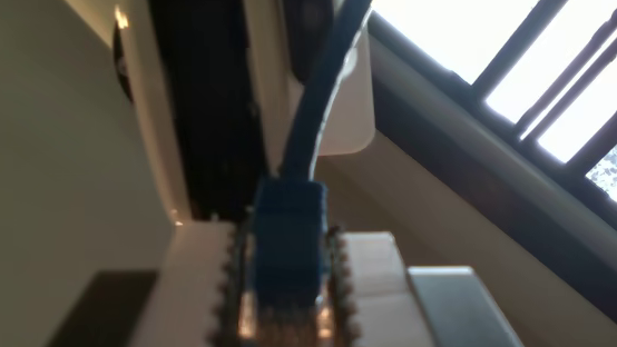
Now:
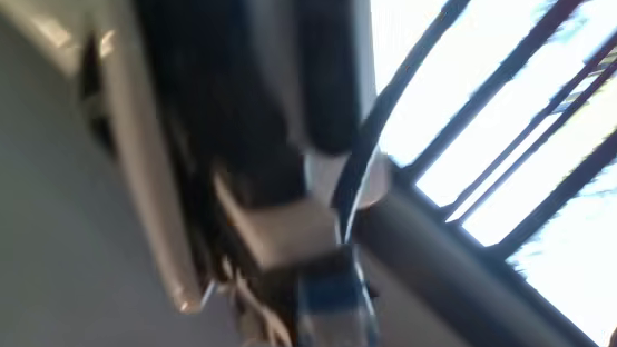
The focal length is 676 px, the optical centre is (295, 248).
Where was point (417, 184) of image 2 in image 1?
[486, 100]
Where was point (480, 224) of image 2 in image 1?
[555, 138]
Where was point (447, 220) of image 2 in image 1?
[521, 137]
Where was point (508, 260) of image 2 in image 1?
[588, 175]
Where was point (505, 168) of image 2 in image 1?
[581, 77]
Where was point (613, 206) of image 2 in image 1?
out of view
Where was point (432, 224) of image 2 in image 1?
[504, 141]
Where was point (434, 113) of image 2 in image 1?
[504, 24]
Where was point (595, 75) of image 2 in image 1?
out of view
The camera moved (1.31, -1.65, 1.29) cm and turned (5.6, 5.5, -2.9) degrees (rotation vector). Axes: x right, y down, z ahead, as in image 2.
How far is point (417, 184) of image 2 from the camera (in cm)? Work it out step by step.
Match in image 1: (486, 100)
Lens distortion: small
With the camera's turn undone = (486, 100) rotated by (-5.6, -5.5, 2.9) degrees = (420, 178)
Disparity in y = 178 − 184 = -6 px, too small to triangulate
Depth by eye ≈ 270.1 cm
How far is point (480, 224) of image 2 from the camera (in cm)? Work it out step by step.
Match in image 1: (555, 138)
Lens distortion: small
With the camera's turn undone = (555, 138) rotated by (-5.6, -5.5, 2.9) degrees = (484, 218)
Disparity in y = 218 − 224 = -6 px, too small to triangulate
Depth by eye ≈ 268.2 cm
